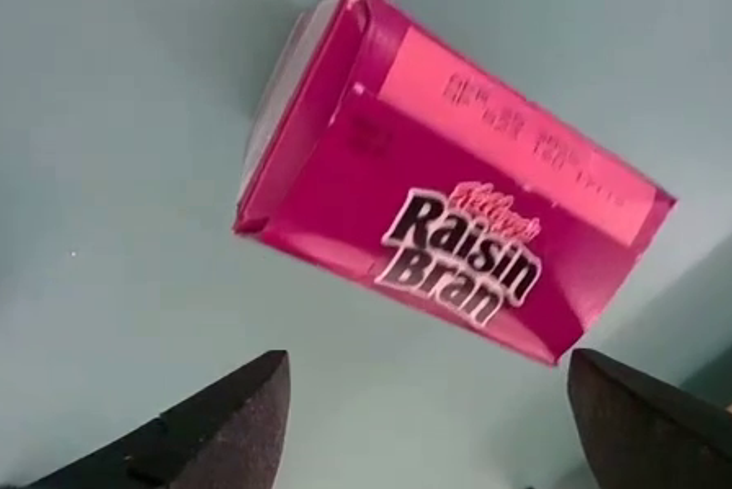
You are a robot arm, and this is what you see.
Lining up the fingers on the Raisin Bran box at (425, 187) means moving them 0.006 m to the left and 0.041 m up.
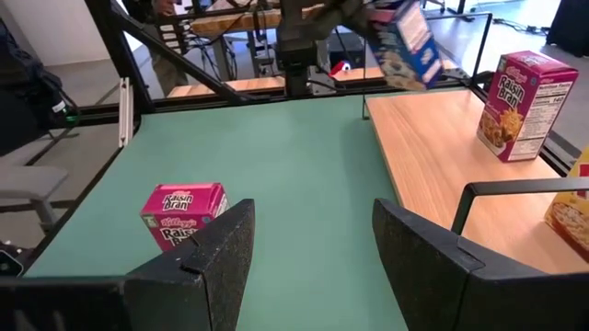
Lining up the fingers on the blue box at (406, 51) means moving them 0.126 m to the right and 0.055 m up.
